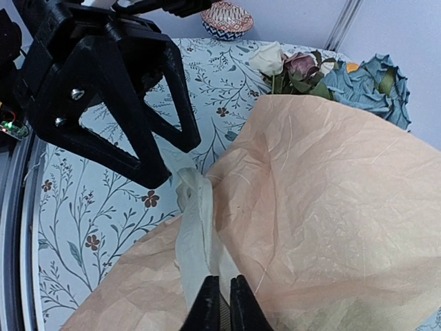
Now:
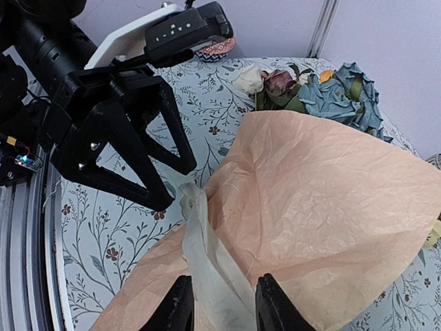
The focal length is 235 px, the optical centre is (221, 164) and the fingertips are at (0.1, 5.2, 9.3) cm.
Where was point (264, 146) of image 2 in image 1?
[283, 134]
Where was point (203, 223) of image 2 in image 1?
[206, 223]
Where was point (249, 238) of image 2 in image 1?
[258, 245]
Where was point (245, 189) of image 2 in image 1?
[257, 183]
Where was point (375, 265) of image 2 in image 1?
[414, 295]
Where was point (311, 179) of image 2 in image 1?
[341, 180]
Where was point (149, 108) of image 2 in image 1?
[151, 70]
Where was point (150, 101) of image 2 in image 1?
[153, 61]
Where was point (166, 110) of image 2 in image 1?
[171, 73]
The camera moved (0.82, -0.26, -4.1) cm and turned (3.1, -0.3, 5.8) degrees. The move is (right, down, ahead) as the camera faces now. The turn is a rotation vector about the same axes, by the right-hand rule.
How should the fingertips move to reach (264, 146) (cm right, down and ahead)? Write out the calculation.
Match in image 1: (283, 134)
Lens distortion: small
Corrected for the turn = (283, 134) rotated by (-3.1, 0.3, -5.8) degrees = (281, 141)
Disparity in x = 281 - 264 = 17 px
Pixels from centre = 281 - 221 = 60 px
Depth = (focal length × move right - pixels from centre × move ahead) / disparity = (235 × 0.82 - 60 × (-4.1)) / 17 = (192.7 - (-246)) / 17 = 438.7 / 17 = 25.8 cm
Right of the camera = (x - centre x) × depth / focal length = (264 - 221) × 25.8 / 235 = 4.7 cm
Down from the camera = (y - centre y) × depth / focal length = (146 - 164) × 25.8 / 235 = -2.0 cm
From the fingertips = (right, down, depth) - fingertips = (4.7, -2.0, 25.8) - (0.1, 5.2, 9.3) = (4.6, -7.2, 16.5) cm
If I closed now, would that point be between the fingertips? no
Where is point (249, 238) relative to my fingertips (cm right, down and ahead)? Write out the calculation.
Match in image 1: (258, 245)
Lens distortion: small
Corrected for the turn = (258, 245) rotated by (-3.1, 0.3, -5.8) degrees = (269, 255)
Disparity in x = 269 - 249 = 20 px
Pixels from centre = 269 - 221 = 48 px
Depth = (focal length × move right - pixels from centre × move ahead) / disparity = (235 × 0.82 - 48 × (-4.1)) / 20 = (192.7 - (-196.8)) / 20 = 389.5 / 20 = 19.5 cm
Right of the camera ≈ 2.4 cm
Down from the camera ≈ 6.5 cm
From the fingertips = (right, down, depth) - fingertips = (2.4, 6.5, 19.5) - (0.1, 5.2, 9.3) = (2.3, 1.3, 10.2) cm
If I closed now, would that point be between the fingertips? no
